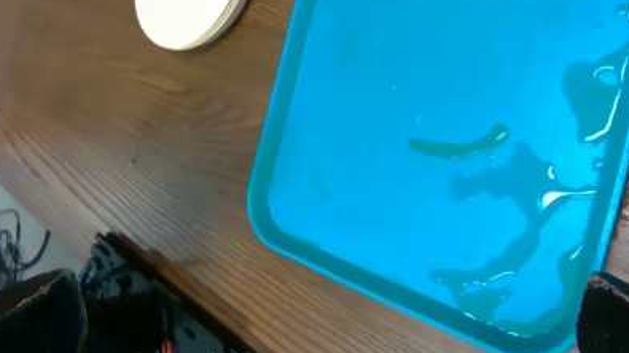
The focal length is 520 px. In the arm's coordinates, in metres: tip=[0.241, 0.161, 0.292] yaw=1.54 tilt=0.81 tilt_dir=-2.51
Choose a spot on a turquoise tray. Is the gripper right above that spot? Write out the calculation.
Turquoise tray: pixel (478, 80)
Going straight down, the gripper lands at: (575, 231)
Offset right in the picture ~ -0.060 m
Offset up in the picture ~ 0.111 m
Picture right, in the arm's axes = (cos(yaw), sin(yaw)) = (cos(1.54), sin(1.54)) = (0.031, 1.000)
Picture up, in the arm's axes = (-sin(yaw), cos(yaw)) = (-1.000, 0.031)
Move = offset right * picture right + offset up * picture up = -0.060 * (0.031, 1.000) + 0.111 * (-1.000, 0.031) = (-0.113, -0.057) m
Goal = tip + move = (0.241, 0.161) + (-0.113, -0.057) = (0.128, 0.104) m
Distance to move = sqrt((-0.113)**2 + (-0.057)**2) = 0.127 m
Lined up (within 0.02 m)? 0.127 >= 0.02, so no
